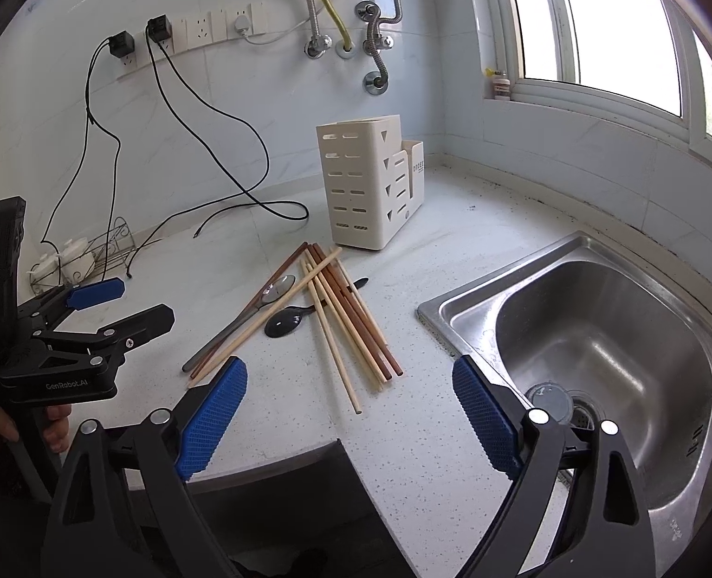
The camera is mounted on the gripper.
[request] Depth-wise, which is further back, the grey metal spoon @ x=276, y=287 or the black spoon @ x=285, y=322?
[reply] The grey metal spoon is farther.
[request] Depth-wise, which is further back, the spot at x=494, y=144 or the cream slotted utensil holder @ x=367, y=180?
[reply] The spot at x=494, y=144 is farther.
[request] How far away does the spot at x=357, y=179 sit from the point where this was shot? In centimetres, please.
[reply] Roughly 32.1 cm from the viewpoint.
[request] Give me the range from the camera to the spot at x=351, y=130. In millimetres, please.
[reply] 285 mm, roughly.
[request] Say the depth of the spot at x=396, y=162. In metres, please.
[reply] It's roughly 0.356 m from the lens.
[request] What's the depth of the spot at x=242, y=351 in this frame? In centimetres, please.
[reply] I'd estimate 25.5 cm.
